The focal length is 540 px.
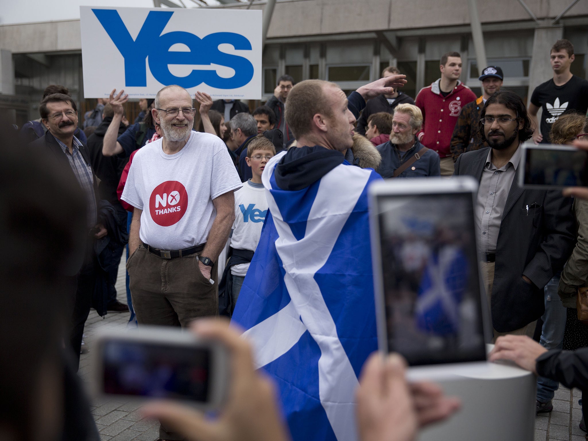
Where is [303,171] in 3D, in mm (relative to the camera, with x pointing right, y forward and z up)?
(49, 2646, 241)

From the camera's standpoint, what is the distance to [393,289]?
1.07 m

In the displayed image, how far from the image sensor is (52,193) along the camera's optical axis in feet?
2.49

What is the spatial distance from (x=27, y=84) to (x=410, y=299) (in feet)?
65.1

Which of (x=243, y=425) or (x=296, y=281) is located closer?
(x=243, y=425)

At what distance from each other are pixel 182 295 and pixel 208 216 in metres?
0.55

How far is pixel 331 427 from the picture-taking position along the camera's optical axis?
99.6 inches

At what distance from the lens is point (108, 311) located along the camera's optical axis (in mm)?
6438

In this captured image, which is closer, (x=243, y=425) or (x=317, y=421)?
(x=243, y=425)

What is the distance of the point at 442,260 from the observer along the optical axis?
3.59 feet

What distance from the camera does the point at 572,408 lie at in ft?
13.5

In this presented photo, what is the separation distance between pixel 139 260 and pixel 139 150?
0.78 metres

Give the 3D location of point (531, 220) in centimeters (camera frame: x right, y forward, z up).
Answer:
(145, 331, 0)

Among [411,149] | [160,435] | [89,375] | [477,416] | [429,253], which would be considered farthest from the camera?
[411,149]

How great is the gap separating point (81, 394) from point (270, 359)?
6.10 feet

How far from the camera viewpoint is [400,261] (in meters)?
1.07

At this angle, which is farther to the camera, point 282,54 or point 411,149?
point 282,54

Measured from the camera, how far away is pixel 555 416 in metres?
3.98

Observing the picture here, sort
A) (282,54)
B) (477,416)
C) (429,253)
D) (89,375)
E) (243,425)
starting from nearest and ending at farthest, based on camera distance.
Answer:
(243,425) < (429,253) < (477,416) < (89,375) < (282,54)

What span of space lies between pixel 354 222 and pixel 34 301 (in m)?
1.97

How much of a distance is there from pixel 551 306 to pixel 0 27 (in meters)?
18.8

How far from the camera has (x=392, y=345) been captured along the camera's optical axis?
107 cm

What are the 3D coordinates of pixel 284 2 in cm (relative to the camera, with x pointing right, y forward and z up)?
(-25, 1421, 574)
